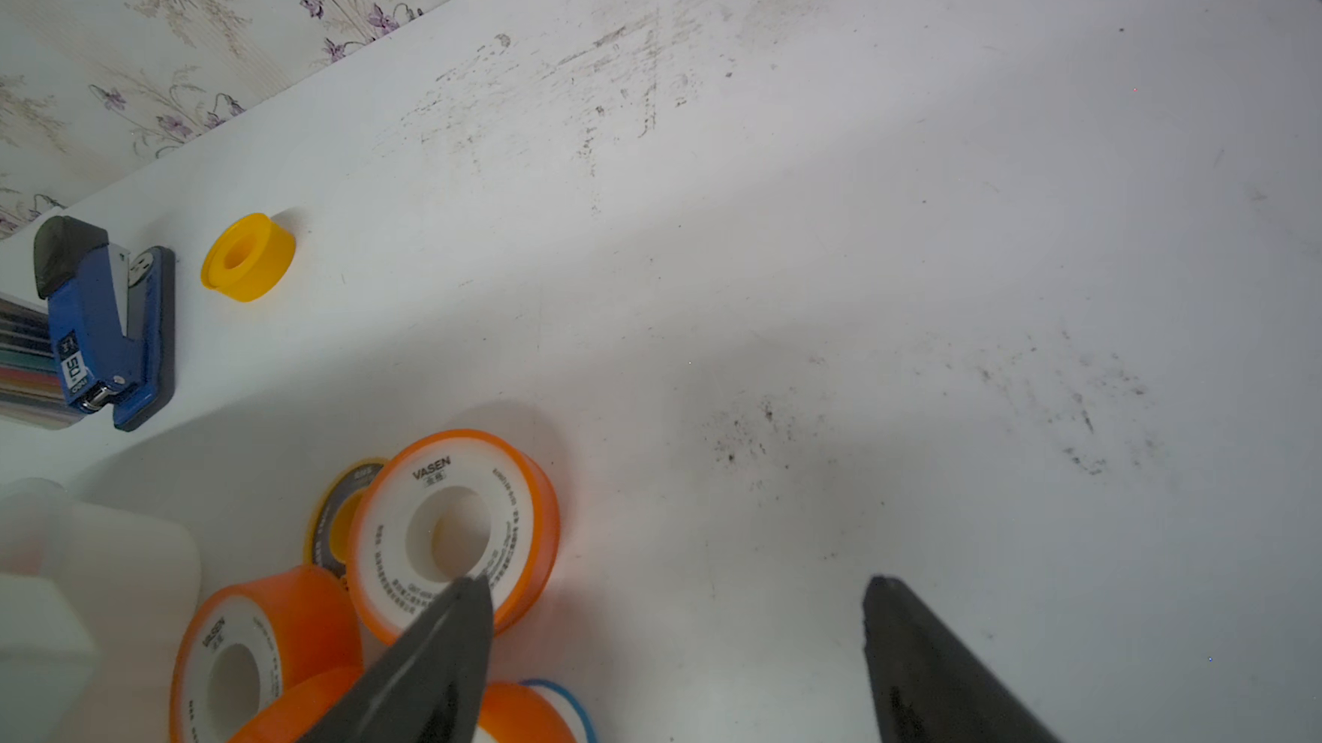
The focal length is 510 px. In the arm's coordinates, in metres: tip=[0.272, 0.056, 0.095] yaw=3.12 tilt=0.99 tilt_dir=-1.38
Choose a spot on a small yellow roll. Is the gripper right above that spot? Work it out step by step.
Small yellow roll: at (248, 261)
Going straight down, the gripper lands at: (749, 608)
Offset right in the image ≈ -0.312 m
Offset up in the image ≈ 0.182 m
Image right, in the arm's axes = (cos(yaw), sin(yaw)) = (cos(3.12), sin(3.12)) = (-1.000, 0.022)
Image up, in the arm's axes = (-sin(yaw), cos(yaw)) = (-0.022, -1.000)
Move = offset right · image right + offset up · image up = -0.312 · (-1.000, 0.022) + 0.182 · (-0.022, -1.000) = (0.308, -0.189) m
Goal = tip + move = (0.272, 0.056) + (0.308, -0.189) = (0.580, -0.133) m
Length of the move = √(0.308² + (-0.189)²) = 0.361 m
Lined up (within 0.02 m)? 0.361 ≥ 0.02, so no
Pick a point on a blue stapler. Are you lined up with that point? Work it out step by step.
Blue stapler: at (107, 296)
Going straight down, the gripper lands at: (749, 608)
Offset right in the image ≈ -0.406 m
Offset up in the image ≈ 0.163 m
Image right, in the arm's axes = (cos(yaw), sin(yaw)) = (cos(3.12), sin(3.12)) = (-1.000, 0.022)
Image up, in the arm's axes = (-sin(yaw), cos(yaw)) = (-0.022, -1.000)
Move = offset right · image right + offset up · image up = -0.406 · (-1.000, 0.022) + 0.163 · (-0.022, -1.000) = (0.402, -0.172) m
Goal = tip + move = (0.272, 0.056) + (0.402, -0.172) = (0.674, -0.116) m
Length of the move = √(0.402² + (-0.172)²) = 0.437 m
Lined up (within 0.02 m)? 0.437 ≥ 0.02, so no
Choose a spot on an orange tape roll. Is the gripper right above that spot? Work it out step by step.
Orange tape roll: at (458, 512)
Going straight down, the gripper lands at: (749, 608)
Offset right in the image ≈ -0.115 m
Offset up in the image ≈ 0.032 m
Image right, in the arm's axes = (cos(yaw), sin(yaw)) = (cos(3.12), sin(3.12)) = (-1.000, 0.022)
Image up, in the arm's axes = (-sin(yaw), cos(yaw)) = (-0.022, -1.000)
Move = offset right · image right + offset up · image up = -0.115 · (-1.000, 0.022) + 0.032 · (-0.022, -1.000) = (0.114, -0.035) m
Goal = tip + move = (0.272, 0.056) + (0.114, -0.035) = (0.386, 0.021) m
Length of the move = √(0.114² + (-0.035)²) = 0.119 m
Lined up (within 0.02 m)? 0.119 ≥ 0.02, so no
